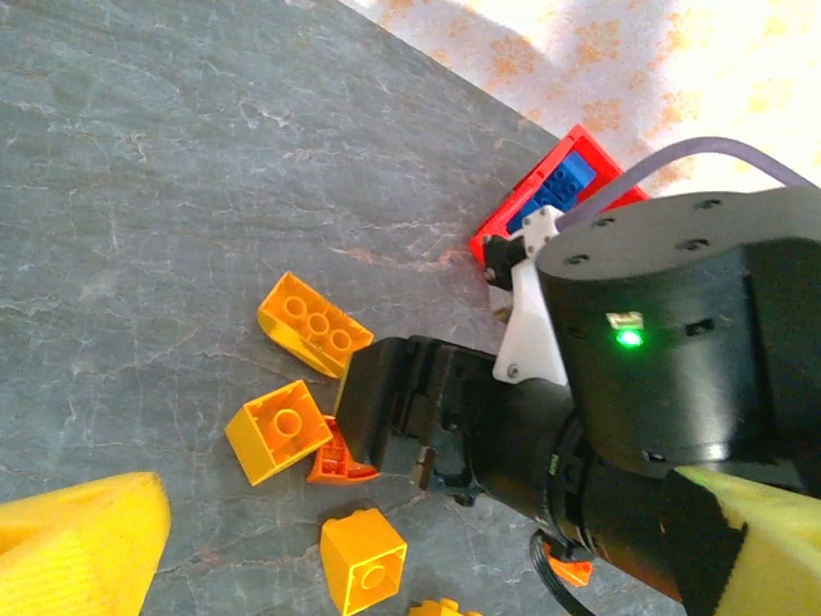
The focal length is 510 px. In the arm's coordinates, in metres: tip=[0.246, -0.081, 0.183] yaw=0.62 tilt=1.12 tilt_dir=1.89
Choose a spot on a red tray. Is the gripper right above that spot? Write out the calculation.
Red tray: pixel (563, 194)
Going straight down, the gripper lands at: (202, 577)
Offset right in the picture ≈ 0.234 m
Offset up in the picture ≈ 0.312 m
Picture right, in the arm's axes = (cos(yaw), sin(yaw)) = (cos(0.62), sin(0.62)) = (0.814, 0.581)
Picture up, in the arm's axes = (-sin(yaw), cos(yaw)) = (-0.581, 0.814)
Move = offset right × picture right + offset up × picture up = 0.234 × (0.814, 0.581) + 0.312 × (-0.581, 0.814) = (0.009, 0.390) m
New position = tip + move = (0.246, -0.081) + (0.009, 0.390) = (0.255, 0.309) m
Length of the move = √(0.009² + 0.390²) = 0.390 m
Lined up (within 0.02 m)? 0.390 ≥ 0.02, so no
